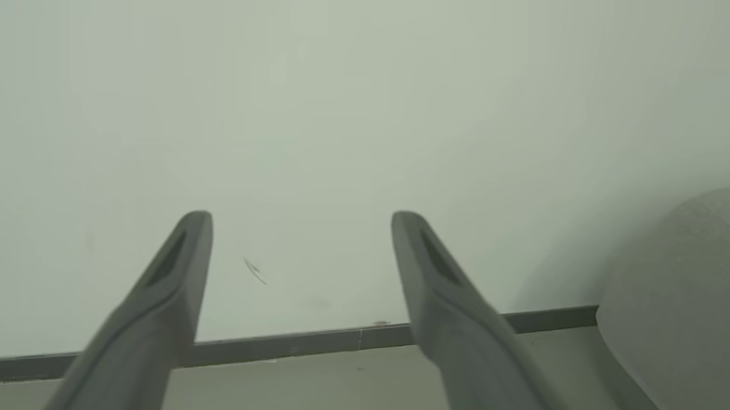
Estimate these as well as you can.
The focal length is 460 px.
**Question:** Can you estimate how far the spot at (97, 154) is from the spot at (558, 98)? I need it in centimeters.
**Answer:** Around 53.8cm.

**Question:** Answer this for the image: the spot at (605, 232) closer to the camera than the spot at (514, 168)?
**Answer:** No

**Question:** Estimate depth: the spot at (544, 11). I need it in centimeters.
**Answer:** Maybe 49.5cm.

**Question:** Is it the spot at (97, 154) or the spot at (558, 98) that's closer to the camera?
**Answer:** The spot at (97, 154) is nearer the lens.

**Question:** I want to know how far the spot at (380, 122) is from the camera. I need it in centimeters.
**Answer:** Estimated at 52.7cm.

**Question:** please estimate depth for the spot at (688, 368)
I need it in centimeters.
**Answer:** The spot at (688, 368) sits about 52.5cm away.

